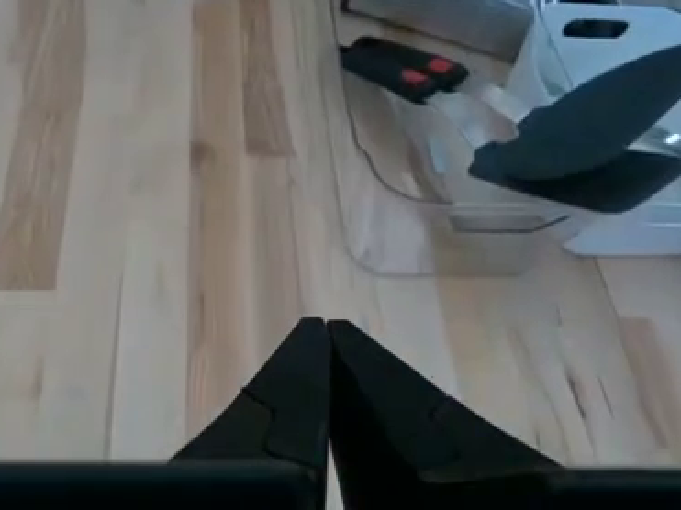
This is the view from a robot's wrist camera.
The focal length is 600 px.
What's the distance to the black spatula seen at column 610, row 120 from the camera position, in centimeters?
I'd say 36.3 cm.

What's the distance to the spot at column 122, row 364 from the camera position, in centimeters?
I'd say 36.2 cm.

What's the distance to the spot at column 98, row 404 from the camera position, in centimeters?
I'd say 34.7 cm.

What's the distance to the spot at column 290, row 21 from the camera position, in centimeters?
I'd say 55.1 cm.

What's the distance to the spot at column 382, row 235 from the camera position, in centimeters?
I'd say 45.0 cm.

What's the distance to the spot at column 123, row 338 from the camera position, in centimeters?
I'd say 37.0 cm.

